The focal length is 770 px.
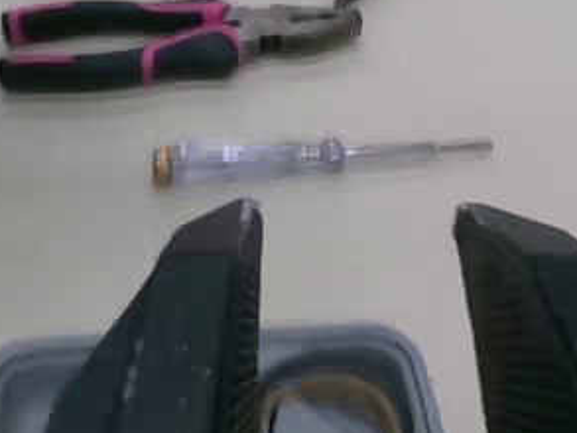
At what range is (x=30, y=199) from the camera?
0.27m

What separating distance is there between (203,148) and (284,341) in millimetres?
99

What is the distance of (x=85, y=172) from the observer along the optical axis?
0.917ft

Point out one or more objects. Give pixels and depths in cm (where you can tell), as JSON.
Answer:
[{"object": "clear-handled screwdriver", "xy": [302, 154]}, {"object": "pliers", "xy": [182, 40], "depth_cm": 30.9}]

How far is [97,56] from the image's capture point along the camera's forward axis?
0.994 feet

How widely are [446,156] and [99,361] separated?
0.24 m

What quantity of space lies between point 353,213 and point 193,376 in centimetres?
21.0

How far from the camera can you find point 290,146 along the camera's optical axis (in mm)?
282

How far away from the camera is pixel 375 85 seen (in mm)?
320

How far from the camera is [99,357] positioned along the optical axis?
6.8 cm

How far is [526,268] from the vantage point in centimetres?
7.6

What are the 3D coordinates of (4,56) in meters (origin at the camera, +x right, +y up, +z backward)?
(-0.112, 0.063, -0.300)

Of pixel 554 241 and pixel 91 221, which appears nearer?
pixel 554 241

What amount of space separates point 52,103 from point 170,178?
2.70 inches

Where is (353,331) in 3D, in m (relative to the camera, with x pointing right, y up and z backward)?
(0.018, -0.031, -0.213)

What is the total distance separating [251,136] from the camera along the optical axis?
29.7 centimetres

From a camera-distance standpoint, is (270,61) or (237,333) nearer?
(237,333)

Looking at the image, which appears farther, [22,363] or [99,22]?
[99,22]
